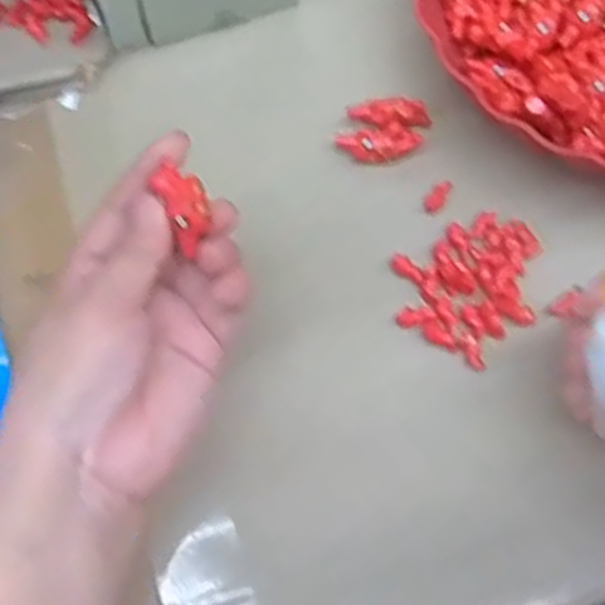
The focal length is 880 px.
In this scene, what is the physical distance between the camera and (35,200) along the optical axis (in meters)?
0.437

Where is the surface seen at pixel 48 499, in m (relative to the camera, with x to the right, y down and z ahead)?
(-0.084, 0.064, 0.300)

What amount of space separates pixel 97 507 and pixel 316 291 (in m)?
0.163

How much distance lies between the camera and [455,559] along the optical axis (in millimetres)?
405

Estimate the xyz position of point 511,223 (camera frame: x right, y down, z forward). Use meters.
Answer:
(0.101, -0.039, 0.421)

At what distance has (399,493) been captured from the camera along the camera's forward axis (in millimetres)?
415

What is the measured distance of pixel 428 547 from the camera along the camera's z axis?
1.337 feet

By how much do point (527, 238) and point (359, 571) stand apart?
0.562ft

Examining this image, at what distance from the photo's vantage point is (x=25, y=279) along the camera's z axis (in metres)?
0.421

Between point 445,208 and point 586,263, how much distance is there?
2.87 inches

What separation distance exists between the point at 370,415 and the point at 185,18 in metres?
0.233

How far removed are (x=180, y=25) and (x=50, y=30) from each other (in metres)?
0.069

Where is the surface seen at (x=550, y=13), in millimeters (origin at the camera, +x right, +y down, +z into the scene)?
(130, -151, 442)

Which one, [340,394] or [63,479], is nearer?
[63,479]

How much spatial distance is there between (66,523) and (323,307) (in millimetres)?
170

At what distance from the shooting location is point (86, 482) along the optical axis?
304mm

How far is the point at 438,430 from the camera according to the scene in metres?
0.420

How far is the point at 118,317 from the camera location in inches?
12.37

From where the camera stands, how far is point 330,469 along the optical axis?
417mm

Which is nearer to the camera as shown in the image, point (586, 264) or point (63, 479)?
point (63, 479)

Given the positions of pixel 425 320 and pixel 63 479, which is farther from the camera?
pixel 425 320
